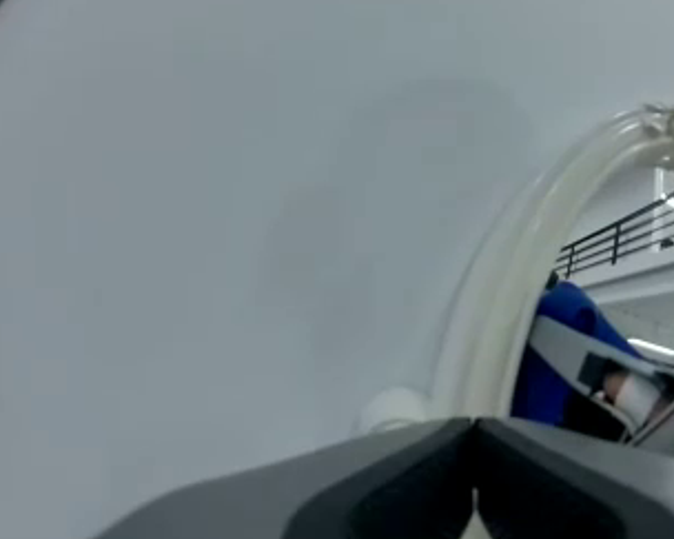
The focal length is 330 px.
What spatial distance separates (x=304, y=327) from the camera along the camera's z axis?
0.264 m

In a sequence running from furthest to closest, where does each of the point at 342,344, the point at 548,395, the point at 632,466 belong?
the point at 342,344 → the point at 548,395 → the point at 632,466

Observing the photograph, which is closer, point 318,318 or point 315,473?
point 315,473

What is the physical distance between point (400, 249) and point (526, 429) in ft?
0.633

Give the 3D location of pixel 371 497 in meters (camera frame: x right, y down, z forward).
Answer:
(0.004, 0.049, 0.066)

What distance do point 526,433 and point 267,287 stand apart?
0.222 m

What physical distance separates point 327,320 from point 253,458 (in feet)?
0.387

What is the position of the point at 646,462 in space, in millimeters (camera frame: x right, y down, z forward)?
(65, 47, 48)

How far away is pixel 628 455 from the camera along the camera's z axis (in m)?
0.054

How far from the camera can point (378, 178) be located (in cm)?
28.0

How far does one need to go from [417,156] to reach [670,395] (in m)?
0.257

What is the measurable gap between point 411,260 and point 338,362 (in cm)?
9.6

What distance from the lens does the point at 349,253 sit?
27.1 centimetres

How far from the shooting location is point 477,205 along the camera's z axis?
10.33 inches

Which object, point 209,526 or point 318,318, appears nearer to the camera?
point 209,526

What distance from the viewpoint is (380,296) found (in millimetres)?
261

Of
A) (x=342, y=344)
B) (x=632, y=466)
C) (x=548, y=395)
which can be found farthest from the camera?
(x=342, y=344)

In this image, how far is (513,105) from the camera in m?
0.277

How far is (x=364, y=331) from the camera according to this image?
25.7cm

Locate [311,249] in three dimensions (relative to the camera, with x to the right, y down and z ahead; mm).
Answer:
(-20, -16, 275)

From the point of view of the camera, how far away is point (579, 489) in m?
0.051

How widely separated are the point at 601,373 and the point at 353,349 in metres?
0.172
